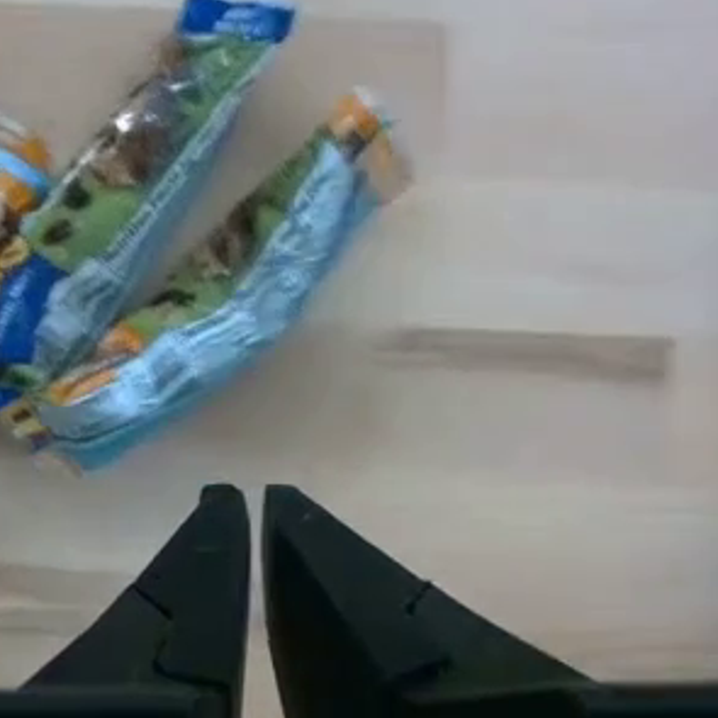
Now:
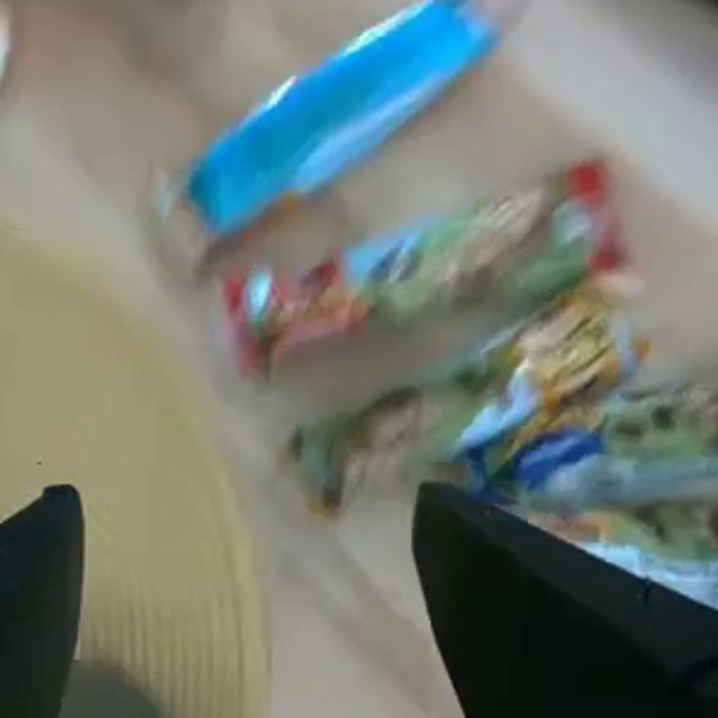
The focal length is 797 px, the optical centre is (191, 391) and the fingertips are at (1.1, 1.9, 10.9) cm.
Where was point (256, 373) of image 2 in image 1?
out of view
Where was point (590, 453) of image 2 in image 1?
[53, 281]
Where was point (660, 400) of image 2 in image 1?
[63, 184]
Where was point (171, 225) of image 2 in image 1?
out of view
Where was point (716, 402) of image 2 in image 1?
[109, 146]
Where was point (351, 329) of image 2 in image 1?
out of view
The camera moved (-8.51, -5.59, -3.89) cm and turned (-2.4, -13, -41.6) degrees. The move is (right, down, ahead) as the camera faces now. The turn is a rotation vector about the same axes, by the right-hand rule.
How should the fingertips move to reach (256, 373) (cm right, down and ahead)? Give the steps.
In image 1: out of view, so can't triangulate
Depth ≈ 27.9 cm
Right of the camera = (x - centre x) × depth / focal length = (256 - 191) × 27.9 / 797 = 2.3 cm
Down from the camera = (y - centre y) × depth / focal length = (373 - 391) × 27.9 / 797 = -0.6 cm
Offset = (right, down, depth) - fingertips = (2.3, -0.6, 27.9) - (1.1, 1.9, 10.9) = (1.2, -2.5, 17.0) cm
Would closing now pinch that exact spot? no
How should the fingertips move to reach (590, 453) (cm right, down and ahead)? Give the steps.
In image 1: (53, 281)
Lens distortion: small
Without the rotation = (53, 281) rotated by (2.4, 13, 41.6) degrees = (340, 248)
Disparity in x = 340 - 590 = -250 px
Pixels from centre = 340 - 191 = 149 px
Depth = (focal length × move right - pixels from centre × move ahead) / disparity = (797 × (-8.51) - 149 × (-3.89)) / (-250) = (-6782.47 - (-579.61)) / (-250) = -6202.86 / (-250) = 24.8 cm
Right of the camera = (x - centre x) × depth / focal length = (590 - 191) × 24.8 / 797 = 12.4 cm
Down from the camera = (y - centre y) × depth / focal length = (453 - 391) × 24.8 / 797 = 1.9 cm
Offset = (right, down, depth) - fingertips = (12.4, 1.9, 24.8) - (1.1, 1.9, 10.9) = (11.3, 0.0, 13.9) cm
Would closing now pinch that exact spot? no
